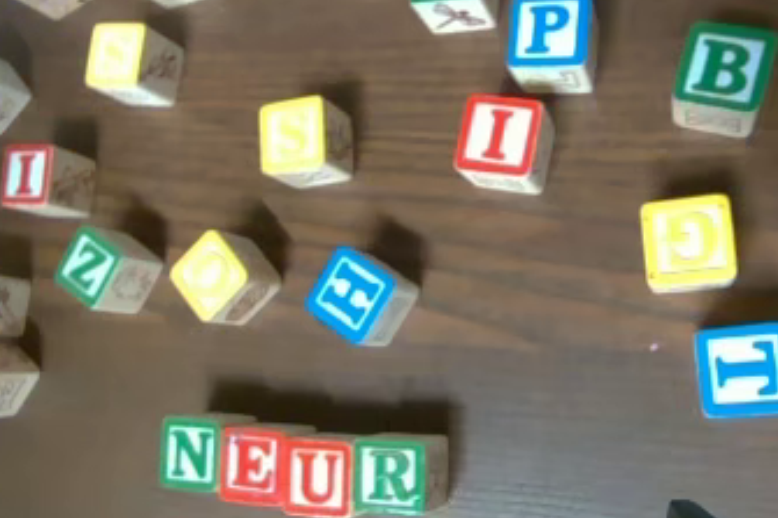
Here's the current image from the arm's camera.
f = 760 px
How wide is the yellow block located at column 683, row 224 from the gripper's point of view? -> 30 mm.
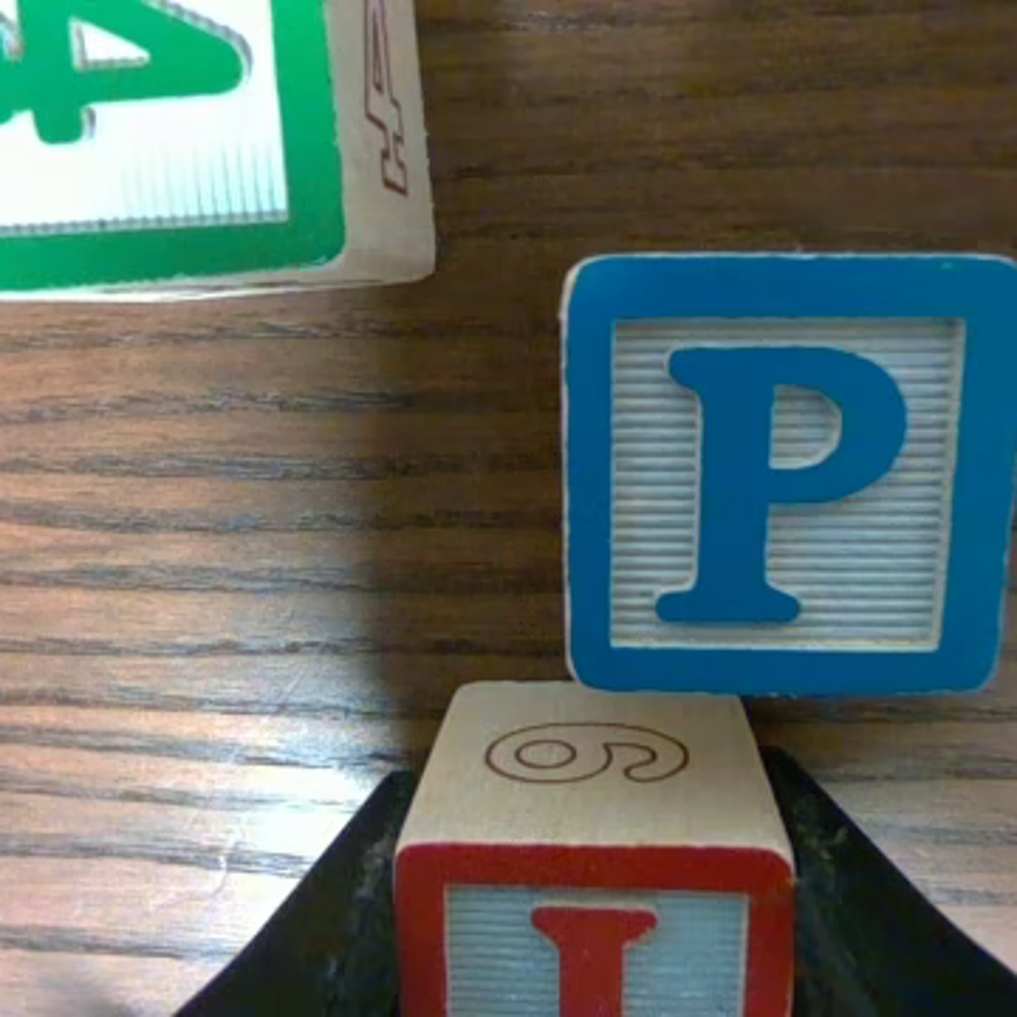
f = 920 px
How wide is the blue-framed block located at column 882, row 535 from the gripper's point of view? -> 30 mm.
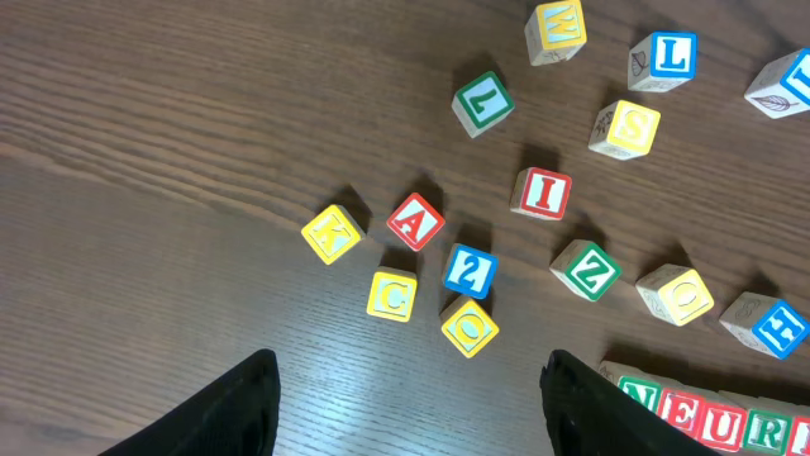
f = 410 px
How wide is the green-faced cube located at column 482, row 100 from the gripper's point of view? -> 36 mm.
